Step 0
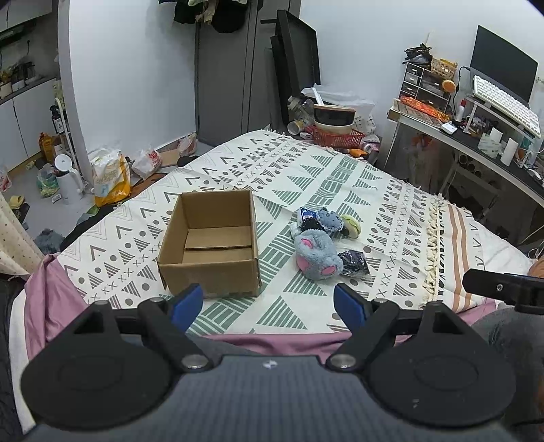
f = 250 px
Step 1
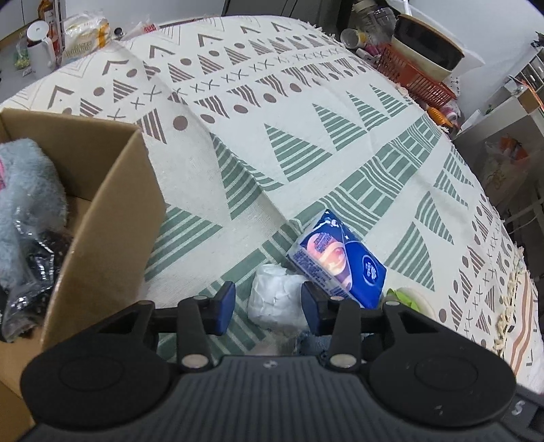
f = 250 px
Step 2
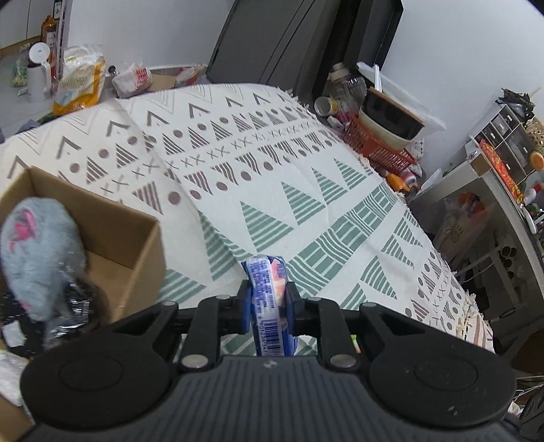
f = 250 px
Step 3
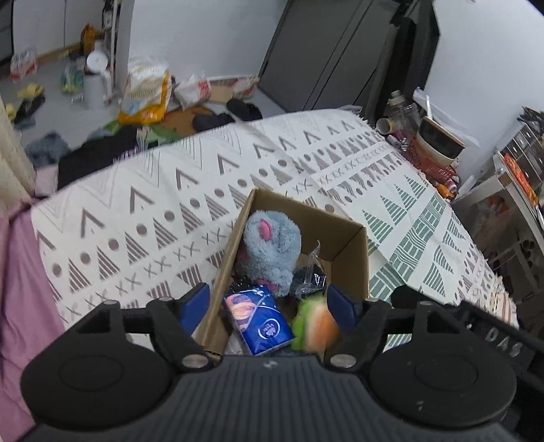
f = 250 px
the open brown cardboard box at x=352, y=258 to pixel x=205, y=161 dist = 28.3 centimetres
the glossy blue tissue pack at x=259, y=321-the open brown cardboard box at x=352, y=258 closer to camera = the glossy blue tissue pack
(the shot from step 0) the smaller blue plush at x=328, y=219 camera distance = 50.8 centimetres
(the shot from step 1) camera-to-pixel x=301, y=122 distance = 27.3 centimetres
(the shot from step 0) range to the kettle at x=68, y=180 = 112.5 centimetres
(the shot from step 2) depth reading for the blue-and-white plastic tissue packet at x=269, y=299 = 13.4 centimetres
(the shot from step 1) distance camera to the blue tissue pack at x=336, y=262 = 16.1 centimetres
